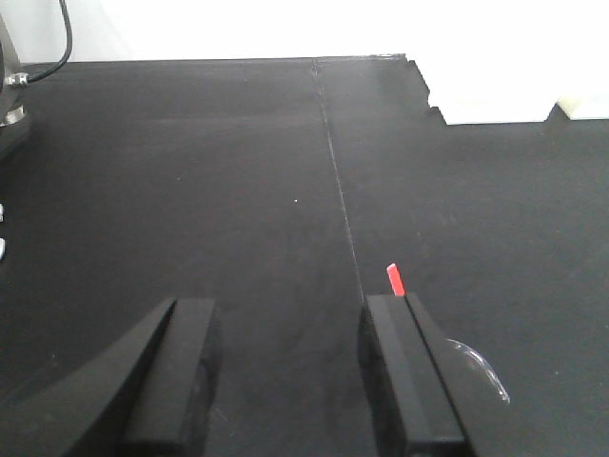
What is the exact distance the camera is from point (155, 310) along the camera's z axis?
0.106 meters

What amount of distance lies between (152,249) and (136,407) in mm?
383

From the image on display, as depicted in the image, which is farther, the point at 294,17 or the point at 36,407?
the point at 294,17

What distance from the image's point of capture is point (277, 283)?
0.419 metres

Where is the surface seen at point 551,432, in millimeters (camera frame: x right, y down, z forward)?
(179, 156, 327)

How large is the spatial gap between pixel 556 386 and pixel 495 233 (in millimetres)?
156

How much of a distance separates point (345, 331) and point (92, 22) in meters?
0.592

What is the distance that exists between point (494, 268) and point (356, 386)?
0.585 feet

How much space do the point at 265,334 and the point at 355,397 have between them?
8.4cm

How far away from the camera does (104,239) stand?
1.501 ft

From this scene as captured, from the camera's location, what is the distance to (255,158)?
0.554 m

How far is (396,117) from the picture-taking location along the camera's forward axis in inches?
24.36

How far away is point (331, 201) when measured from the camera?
1.640 ft

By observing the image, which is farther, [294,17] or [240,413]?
[294,17]

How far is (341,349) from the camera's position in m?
0.371

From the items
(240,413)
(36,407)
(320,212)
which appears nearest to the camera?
(36,407)

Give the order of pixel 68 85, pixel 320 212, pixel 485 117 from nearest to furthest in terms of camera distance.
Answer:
pixel 320 212 → pixel 485 117 → pixel 68 85

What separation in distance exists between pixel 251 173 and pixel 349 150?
0.405ft

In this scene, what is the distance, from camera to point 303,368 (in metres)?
0.359

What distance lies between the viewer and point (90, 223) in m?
0.473

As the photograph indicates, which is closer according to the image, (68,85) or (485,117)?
(485,117)

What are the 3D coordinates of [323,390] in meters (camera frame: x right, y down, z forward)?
(0.022, 0.135, 0.346)

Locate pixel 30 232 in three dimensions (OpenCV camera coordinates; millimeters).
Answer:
(-257, 25, 463)
